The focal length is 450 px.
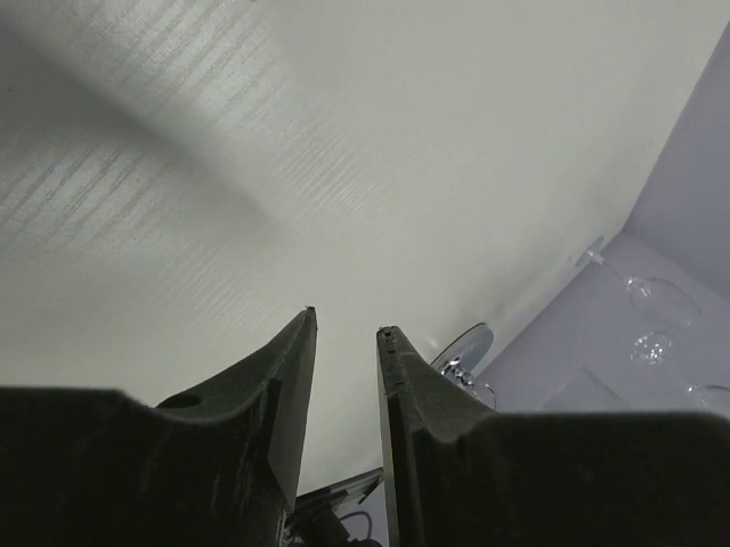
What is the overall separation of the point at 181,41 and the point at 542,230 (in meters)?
0.456

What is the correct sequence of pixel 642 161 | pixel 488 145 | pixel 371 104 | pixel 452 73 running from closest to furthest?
1. pixel 371 104
2. pixel 452 73
3. pixel 488 145
4. pixel 642 161

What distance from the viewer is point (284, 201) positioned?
0.608 ft

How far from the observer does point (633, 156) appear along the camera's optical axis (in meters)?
0.566

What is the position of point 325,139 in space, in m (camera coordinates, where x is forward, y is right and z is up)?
(0.177, -0.017, 0.055)

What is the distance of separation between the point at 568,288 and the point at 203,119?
3.191ft

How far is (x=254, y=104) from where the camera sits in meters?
0.145

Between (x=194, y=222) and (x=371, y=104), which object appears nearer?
(x=194, y=222)

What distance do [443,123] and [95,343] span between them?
0.184m

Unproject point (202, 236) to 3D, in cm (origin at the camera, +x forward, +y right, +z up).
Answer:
(16.8, -6.2, 1.6)

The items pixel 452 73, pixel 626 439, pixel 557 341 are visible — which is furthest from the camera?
pixel 557 341

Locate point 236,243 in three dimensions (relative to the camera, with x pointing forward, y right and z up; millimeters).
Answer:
(183, -54, 15)

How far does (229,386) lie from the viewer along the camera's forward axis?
85 mm

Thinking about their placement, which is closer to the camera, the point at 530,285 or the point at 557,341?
the point at 530,285

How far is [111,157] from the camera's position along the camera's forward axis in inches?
4.91

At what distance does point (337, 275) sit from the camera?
0.256 meters

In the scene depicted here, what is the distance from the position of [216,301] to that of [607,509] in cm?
18.5

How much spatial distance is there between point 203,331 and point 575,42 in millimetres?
264

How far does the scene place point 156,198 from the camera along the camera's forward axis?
14.4 cm

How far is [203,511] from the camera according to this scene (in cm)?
5.1

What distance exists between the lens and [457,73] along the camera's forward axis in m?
0.206

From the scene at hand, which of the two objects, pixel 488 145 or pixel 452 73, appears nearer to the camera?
pixel 452 73

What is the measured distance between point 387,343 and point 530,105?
0.727 ft
